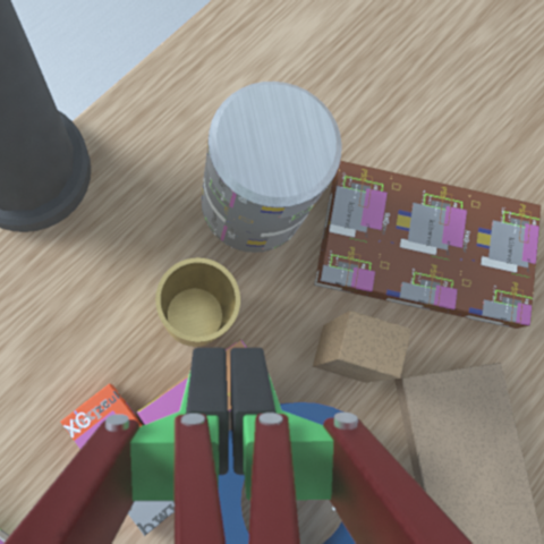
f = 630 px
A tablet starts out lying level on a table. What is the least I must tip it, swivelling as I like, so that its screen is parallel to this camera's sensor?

15°.

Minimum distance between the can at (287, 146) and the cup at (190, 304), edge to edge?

1 inch.

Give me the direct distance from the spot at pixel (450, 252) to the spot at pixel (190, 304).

7 inches.

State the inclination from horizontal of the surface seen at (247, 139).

0°.

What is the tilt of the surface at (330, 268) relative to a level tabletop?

0°.

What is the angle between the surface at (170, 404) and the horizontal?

0°.

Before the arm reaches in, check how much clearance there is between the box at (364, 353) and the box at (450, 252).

1 inch.

